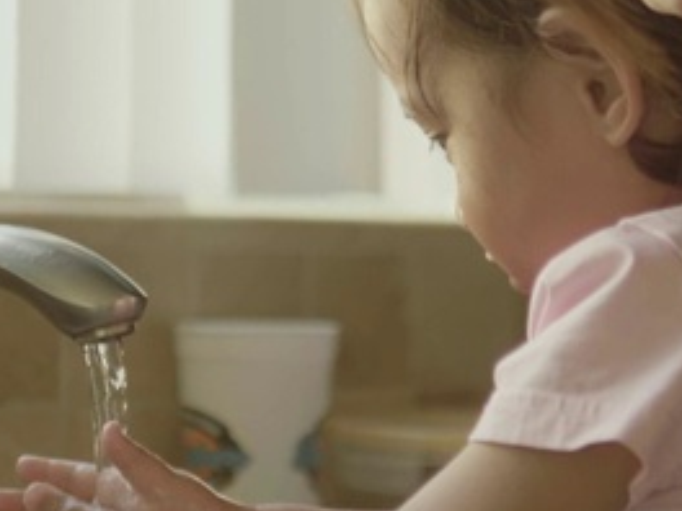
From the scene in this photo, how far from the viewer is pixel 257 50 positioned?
2.11 m

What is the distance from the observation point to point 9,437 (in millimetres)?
1763

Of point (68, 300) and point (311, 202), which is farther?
point (311, 202)

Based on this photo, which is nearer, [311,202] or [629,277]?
[629,277]

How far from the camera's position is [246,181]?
210cm

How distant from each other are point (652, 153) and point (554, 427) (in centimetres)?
20

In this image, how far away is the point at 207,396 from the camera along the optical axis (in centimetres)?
187

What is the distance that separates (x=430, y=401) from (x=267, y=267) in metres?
0.24

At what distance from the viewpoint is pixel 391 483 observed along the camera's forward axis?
1868 mm

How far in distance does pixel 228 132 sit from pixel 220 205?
65 mm

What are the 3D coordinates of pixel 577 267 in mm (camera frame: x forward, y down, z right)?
(1028, 5, 100)

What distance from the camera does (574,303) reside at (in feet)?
3.40

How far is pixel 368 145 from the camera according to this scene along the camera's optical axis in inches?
87.9

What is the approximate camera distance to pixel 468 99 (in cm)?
117

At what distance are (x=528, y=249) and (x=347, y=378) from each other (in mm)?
916

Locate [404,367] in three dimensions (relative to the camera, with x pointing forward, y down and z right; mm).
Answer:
(2124, 98, 55)

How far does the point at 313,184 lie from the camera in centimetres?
216

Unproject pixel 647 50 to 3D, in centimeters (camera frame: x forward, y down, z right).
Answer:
(110, -9, 14)

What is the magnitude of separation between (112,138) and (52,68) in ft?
0.26

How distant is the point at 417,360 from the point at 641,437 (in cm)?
116

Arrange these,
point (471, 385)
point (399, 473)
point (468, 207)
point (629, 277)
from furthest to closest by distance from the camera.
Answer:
point (471, 385)
point (399, 473)
point (468, 207)
point (629, 277)

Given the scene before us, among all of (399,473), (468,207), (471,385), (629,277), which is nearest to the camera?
(629,277)
